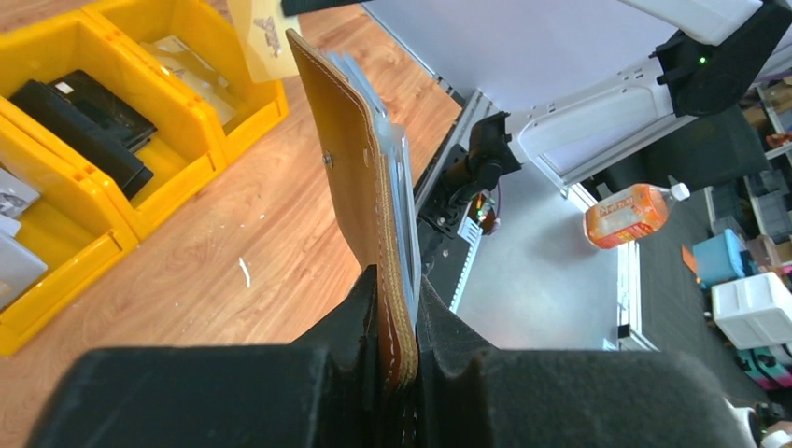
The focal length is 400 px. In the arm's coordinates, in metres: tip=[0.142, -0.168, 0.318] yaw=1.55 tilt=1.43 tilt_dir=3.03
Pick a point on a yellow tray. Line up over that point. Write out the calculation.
Yellow tray: pixel (75, 232)
Where the gripper would land: (224, 387)
Offset right in the picture ≈ -0.156 m
Offset up in the picture ≈ 0.112 m
Picture right, in the arm's axes = (cos(yaw), sin(yaw)) = (cos(1.55), sin(1.55)) = (0.021, 1.000)
Picture up, in the arm's axes = (-sin(yaw), cos(yaw)) = (-1.000, 0.021)
Move = offset right × picture right + offset up × picture up = -0.156 × (0.021, 1.000) + 0.112 × (-1.000, 0.021) = (-0.115, -0.154) m
New position = tip + move = (0.142, -0.168) + (-0.115, -0.154) = (0.027, -0.322) m
Distance to move = √((-0.115)² + (-0.154)²) = 0.192 m
Already lined up (within 0.02 m)? 0.192 ≥ 0.02, so no
